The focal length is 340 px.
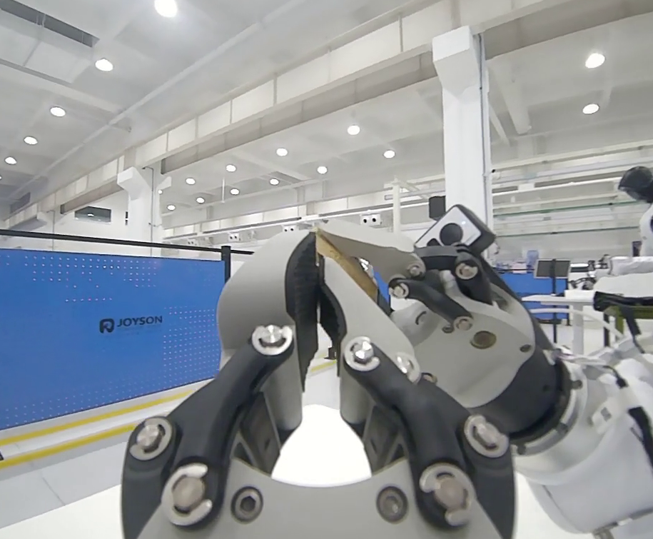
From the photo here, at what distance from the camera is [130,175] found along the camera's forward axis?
20.027ft

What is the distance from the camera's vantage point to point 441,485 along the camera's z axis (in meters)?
0.065

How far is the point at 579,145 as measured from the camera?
5298 mm

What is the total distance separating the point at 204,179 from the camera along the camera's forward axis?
6.862 metres

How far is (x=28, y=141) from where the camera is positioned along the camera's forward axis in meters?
6.034

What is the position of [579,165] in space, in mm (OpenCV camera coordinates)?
(4092, -1681, 5273)

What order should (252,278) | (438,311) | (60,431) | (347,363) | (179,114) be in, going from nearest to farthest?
(347,363) < (252,278) < (438,311) < (60,431) < (179,114)

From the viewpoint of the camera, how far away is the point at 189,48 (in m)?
4.762

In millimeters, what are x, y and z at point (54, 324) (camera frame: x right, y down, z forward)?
(-1429, 289, 1759)

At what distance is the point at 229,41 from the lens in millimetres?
4622

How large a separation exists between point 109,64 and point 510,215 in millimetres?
6946

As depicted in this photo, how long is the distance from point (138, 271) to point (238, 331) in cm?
226.0

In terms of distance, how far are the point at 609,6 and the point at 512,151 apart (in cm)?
274.9

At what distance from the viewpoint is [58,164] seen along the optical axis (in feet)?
22.426

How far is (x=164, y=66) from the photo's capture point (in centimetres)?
507.6

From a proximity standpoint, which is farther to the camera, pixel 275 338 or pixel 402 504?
pixel 275 338

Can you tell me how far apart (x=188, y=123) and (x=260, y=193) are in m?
2.207

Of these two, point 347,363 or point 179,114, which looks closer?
point 347,363

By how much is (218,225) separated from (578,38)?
6780mm

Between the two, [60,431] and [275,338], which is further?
[60,431]

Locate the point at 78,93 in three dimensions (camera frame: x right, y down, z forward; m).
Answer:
(-3.908, -2.770, 5.168)

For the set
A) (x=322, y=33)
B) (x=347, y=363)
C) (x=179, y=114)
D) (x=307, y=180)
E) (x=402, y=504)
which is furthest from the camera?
(x=307, y=180)

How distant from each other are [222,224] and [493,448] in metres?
7.972
